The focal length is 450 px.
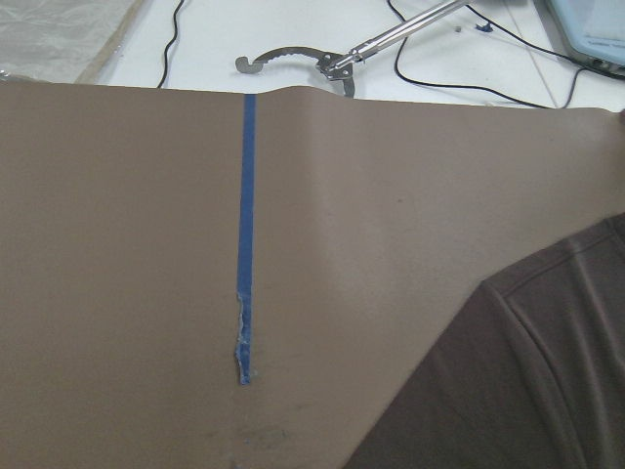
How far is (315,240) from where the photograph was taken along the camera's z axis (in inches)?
13.14

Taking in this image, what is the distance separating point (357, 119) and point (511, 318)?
209mm

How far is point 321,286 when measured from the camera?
314mm

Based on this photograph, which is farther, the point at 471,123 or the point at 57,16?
the point at 57,16

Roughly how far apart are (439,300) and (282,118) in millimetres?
203

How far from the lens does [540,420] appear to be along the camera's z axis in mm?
280

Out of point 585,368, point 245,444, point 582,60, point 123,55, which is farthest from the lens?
point 582,60

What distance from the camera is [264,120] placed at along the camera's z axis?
0.393 metres

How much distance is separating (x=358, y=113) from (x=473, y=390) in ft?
0.820

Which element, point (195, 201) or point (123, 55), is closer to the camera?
point (195, 201)

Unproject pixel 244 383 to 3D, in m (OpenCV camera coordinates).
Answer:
(-0.041, 0.088, 0.274)

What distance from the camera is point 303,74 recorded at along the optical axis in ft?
1.939

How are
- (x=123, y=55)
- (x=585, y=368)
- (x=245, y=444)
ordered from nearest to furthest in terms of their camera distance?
(x=245, y=444), (x=585, y=368), (x=123, y=55)

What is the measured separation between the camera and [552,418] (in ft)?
0.924

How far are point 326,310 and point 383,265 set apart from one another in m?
0.056

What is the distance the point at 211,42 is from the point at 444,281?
46.7 cm

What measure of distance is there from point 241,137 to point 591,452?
0.331 metres

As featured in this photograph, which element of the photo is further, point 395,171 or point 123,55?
point 123,55

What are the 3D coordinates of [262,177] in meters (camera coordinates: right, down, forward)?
(-0.040, -0.047, 0.360)

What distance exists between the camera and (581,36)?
0.657 metres

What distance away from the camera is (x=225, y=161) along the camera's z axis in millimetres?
365

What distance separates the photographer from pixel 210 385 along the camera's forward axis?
0.271 meters

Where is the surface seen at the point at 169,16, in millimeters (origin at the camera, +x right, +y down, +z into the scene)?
(-199, -307, 630)
